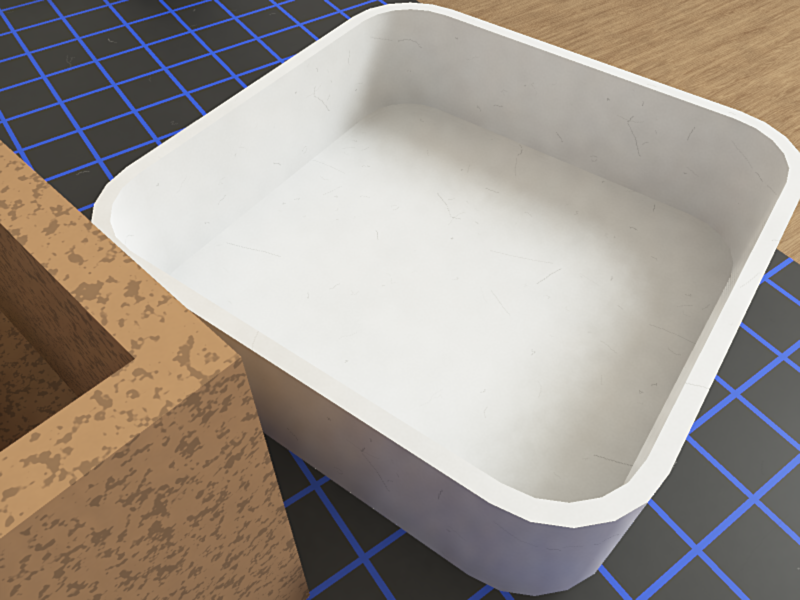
<question>The bin at column 468, row 274: how much farther than pixel column 540, row 545 (centimetres)?</question>
<answer>10.4 cm.</answer>
<question>Which is further off, pixel column 438, row 517 or pixel column 356, row 102?</question>
<answer>Pixel column 356, row 102 is further.</answer>
<question>What is the distance between the camera and pixel column 412, row 74 (centimetres)?</question>
<answer>The depth is 32.9 cm.</answer>
<question>I want the one farther from the camera, pixel column 116, row 231 or pixel column 743, row 128.</question>
<answer>Looks like pixel column 743, row 128.</answer>
<question>How far back from the lens is pixel column 184, row 147 (centimetres)?</question>
<answer>Pixel column 184, row 147 sits about 24.2 cm away.</answer>
<question>What is the direct line distance between the bin at column 468, row 274 and pixel column 438, row 517 (centimetres)?</question>
<answer>Somewhere around 11.2 cm.</answer>
